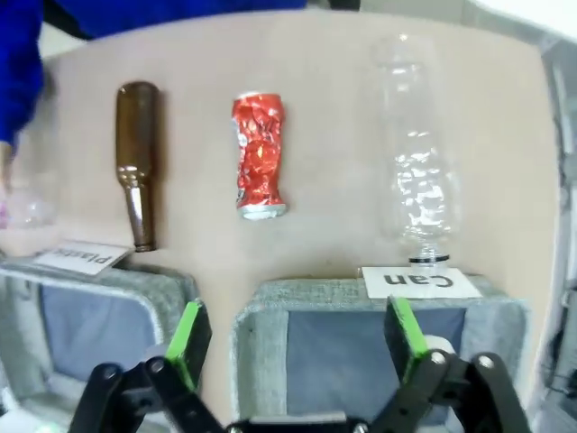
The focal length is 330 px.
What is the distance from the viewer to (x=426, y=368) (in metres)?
0.089

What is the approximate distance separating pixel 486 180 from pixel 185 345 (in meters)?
0.360

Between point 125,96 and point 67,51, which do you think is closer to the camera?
point 125,96

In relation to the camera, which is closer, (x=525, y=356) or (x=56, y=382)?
(x=525, y=356)

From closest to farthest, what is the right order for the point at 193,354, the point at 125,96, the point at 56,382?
the point at 193,354 → the point at 125,96 → the point at 56,382

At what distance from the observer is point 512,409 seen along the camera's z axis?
65 millimetres

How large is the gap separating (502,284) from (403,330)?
0.306 m

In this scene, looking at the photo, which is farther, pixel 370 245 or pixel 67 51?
pixel 67 51

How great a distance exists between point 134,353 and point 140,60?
388mm

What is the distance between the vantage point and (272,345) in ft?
1.133

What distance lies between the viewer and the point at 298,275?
1.163 feet

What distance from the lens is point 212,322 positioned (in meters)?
0.365

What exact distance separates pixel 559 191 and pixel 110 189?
58.0 centimetres

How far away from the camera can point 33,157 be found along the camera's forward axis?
1.293 feet

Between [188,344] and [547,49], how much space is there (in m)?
0.588

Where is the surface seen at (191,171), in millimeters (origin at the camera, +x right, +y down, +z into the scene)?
(-113, -60, 367)

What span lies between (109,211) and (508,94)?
0.530 metres

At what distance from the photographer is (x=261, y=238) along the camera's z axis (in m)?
0.359

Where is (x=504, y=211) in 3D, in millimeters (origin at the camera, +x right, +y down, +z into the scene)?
(253, -14, 329)

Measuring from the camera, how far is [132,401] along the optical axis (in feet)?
0.282

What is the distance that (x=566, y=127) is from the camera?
31.4 centimetres

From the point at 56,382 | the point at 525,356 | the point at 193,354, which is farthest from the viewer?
the point at 56,382

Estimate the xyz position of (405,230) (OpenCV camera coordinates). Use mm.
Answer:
(127, 8, 343)
